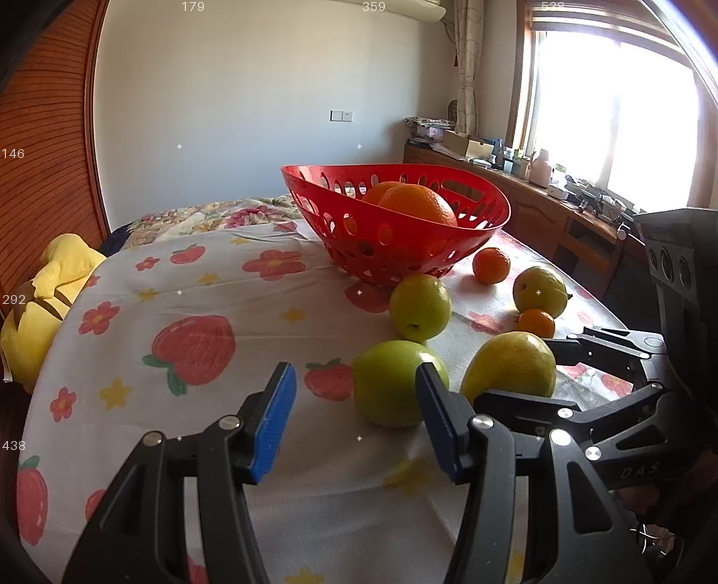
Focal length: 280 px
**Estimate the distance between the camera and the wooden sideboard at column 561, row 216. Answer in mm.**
1009 mm

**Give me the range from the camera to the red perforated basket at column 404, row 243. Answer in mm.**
194 mm

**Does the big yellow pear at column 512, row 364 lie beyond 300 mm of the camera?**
No

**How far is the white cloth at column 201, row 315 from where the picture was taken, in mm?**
215 mm

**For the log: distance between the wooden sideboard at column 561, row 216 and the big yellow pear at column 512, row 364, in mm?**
1334 mm

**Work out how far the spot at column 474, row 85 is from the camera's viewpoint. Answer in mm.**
1489 mm

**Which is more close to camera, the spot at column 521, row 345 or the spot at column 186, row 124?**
The spot at column 521, row 345

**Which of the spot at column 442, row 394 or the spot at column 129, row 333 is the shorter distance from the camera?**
The spot at column 442, row 394

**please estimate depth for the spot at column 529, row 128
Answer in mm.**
1411 mm

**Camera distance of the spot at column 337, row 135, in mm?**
1847 mm

